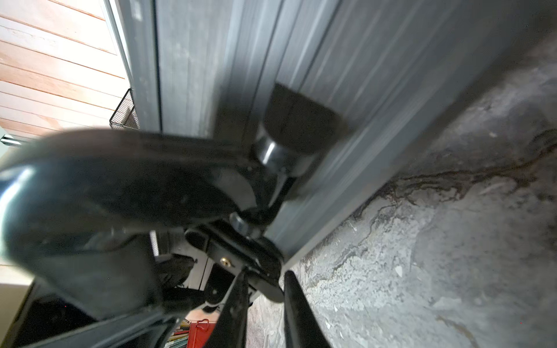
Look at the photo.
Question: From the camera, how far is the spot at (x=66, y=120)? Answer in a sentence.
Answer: The spot at (x=66, y=120) sits about 0.666 meters away.

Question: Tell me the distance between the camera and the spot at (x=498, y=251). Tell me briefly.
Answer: Looks like 0.085 meters.

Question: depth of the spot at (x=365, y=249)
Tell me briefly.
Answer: 0.156 meters.

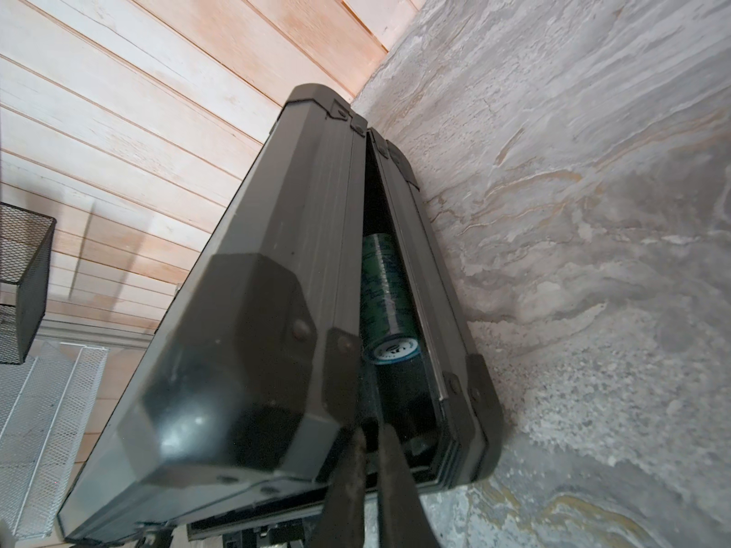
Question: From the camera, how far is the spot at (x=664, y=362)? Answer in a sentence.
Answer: The spot at (x=664, y=362) sits about 0.112 meters away.

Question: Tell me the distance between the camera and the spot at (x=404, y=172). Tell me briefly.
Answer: Looks like 0.222 meters.

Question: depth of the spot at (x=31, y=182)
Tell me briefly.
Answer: 0.476 meters.

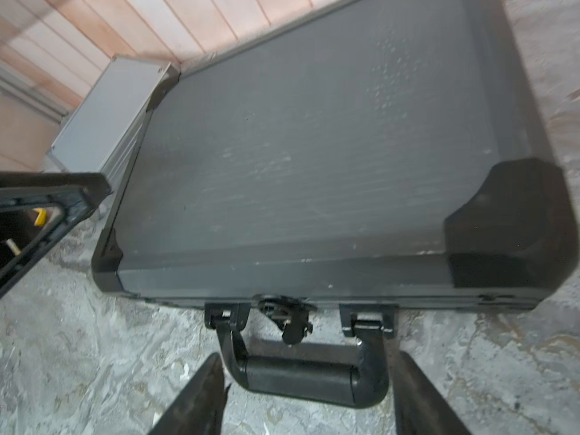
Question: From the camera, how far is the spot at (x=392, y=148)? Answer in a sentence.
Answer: The spot at (x=392, y=148) sits about 0.159 meters away.

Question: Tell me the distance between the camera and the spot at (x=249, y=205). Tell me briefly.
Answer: Looks like 0.199 meters.

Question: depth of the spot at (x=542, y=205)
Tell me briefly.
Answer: 0.113 meters.

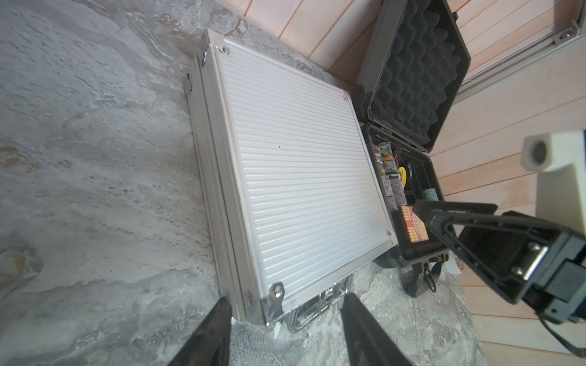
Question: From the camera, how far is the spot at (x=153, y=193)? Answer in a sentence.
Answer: The spot at (x=153, y=193) sits about 0.160 meters away.

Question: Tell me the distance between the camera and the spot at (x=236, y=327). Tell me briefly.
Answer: Looks like 0.170 meters.

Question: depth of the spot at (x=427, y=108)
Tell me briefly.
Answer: 0.464 meters.

